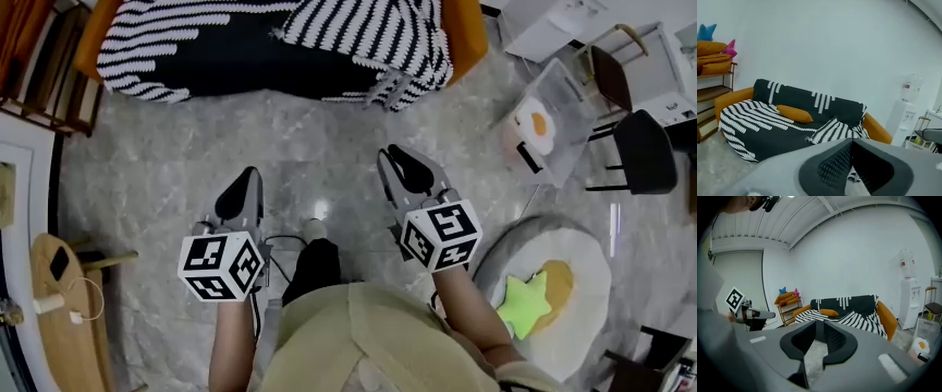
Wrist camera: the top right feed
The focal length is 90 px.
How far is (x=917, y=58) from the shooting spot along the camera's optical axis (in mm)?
972

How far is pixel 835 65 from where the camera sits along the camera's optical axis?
1169 mm

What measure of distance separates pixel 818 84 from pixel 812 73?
157mm

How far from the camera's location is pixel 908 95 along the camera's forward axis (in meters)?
0.992

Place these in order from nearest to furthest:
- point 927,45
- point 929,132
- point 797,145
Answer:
point 929,132 → point 797,145 → point 927,45

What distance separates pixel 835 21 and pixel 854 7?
38.5 cm

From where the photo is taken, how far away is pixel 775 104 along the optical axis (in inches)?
48.75

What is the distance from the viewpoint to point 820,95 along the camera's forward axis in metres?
1.225

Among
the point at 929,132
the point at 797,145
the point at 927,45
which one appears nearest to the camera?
the point at 929,132

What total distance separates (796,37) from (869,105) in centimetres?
138.1

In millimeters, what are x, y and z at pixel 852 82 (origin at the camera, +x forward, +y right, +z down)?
(1202, 436, -208)

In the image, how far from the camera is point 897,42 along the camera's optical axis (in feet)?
3.201

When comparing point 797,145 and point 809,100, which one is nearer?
point 797,145

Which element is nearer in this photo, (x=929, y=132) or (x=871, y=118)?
(x=929, y=132)

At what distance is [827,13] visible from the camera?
101.0 cm

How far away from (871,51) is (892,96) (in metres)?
0.789

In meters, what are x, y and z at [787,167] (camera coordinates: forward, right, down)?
(0.062, -0.026, 0.049)

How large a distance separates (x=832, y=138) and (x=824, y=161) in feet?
2.672

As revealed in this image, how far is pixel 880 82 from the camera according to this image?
1158 millimetres

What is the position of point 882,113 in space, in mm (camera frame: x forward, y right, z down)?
(1273, 989, 265)

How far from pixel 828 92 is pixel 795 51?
0.678 meters

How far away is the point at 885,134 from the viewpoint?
2.379 feet
